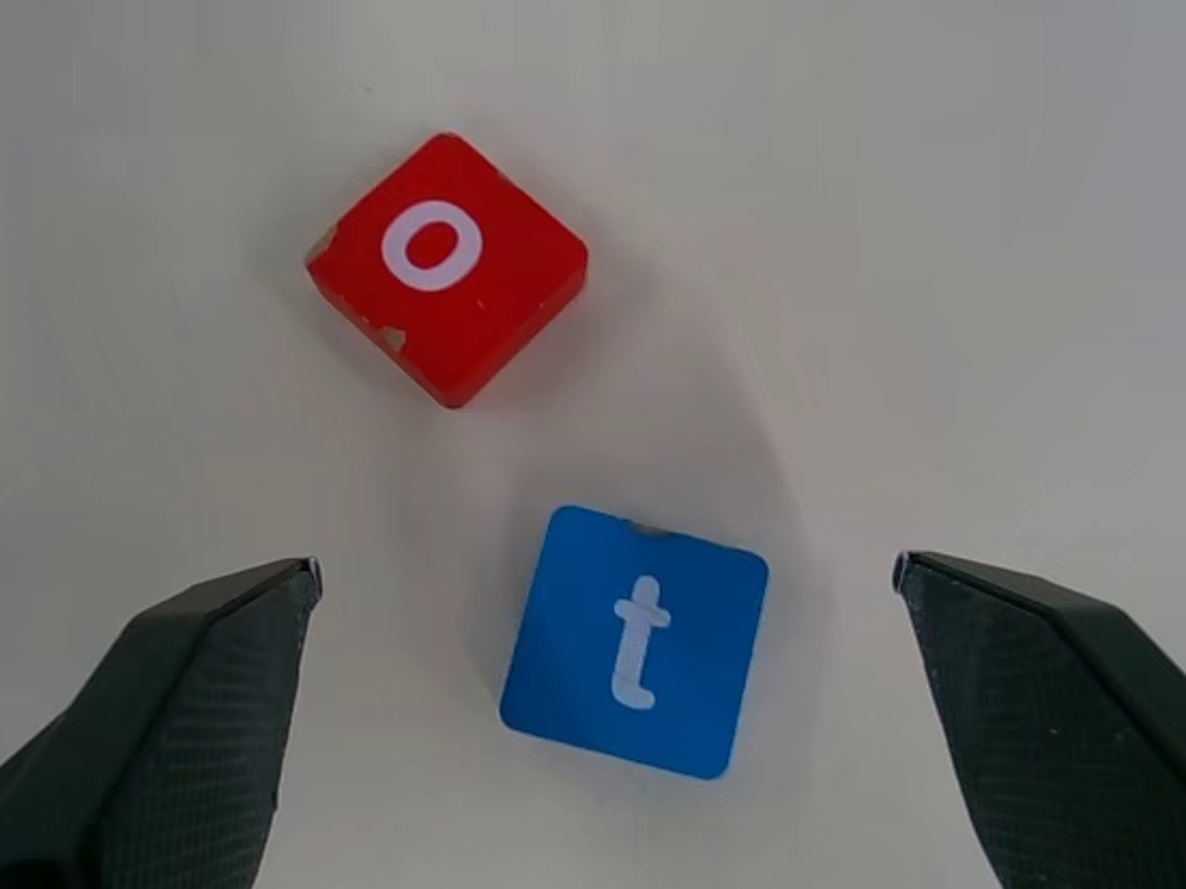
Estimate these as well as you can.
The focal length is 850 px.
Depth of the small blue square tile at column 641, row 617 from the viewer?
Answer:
4.7 inches
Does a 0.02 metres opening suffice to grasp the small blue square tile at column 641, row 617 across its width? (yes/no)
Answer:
no
